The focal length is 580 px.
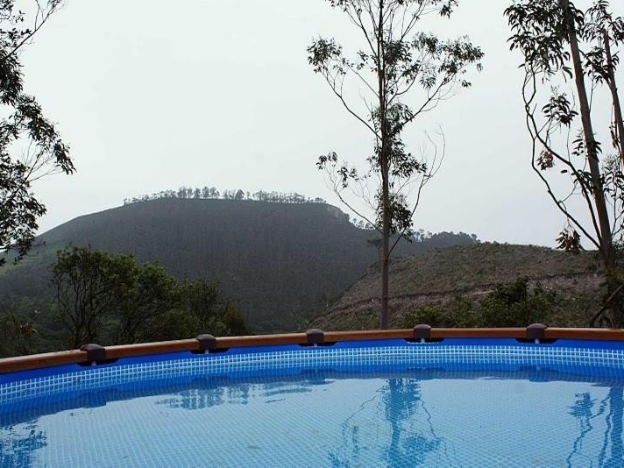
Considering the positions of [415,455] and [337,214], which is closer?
[415,455]

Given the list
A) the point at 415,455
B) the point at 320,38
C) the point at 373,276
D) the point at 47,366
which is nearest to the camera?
the point at 415,455

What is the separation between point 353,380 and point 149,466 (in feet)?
8.55

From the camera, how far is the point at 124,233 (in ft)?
89.2

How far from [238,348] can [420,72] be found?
171 inches

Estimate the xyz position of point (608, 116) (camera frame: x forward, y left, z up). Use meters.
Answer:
(6.76, -3.51, 1.39)

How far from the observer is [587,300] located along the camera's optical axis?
43.2ft

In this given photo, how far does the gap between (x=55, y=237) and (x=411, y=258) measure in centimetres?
1669

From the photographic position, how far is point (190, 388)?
508cm

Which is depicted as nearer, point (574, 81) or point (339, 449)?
point (339, 449)

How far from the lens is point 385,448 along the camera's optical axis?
317 cm

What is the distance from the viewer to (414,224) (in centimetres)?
771

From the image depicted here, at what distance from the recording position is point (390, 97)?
7670 mm

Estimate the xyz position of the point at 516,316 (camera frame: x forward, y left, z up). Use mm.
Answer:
(8202, -2932, -1186)

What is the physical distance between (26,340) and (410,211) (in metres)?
5.30

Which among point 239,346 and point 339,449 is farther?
point 239,346

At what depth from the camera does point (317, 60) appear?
306 inches

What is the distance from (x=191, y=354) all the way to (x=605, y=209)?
4.67m

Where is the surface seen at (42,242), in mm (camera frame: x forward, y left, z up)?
(6763, 3145, -97)

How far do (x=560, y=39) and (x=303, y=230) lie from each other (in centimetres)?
2645

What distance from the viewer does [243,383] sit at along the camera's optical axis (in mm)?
5290

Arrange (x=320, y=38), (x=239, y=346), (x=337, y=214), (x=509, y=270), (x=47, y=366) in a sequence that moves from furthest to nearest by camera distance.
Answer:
1. (x=337, y=214)
2. (x=509, y=270)
3. (x=320, y=38)
4. (x=239, y=346)
5. (x=47, y=366)

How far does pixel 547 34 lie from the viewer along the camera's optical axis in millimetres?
5598
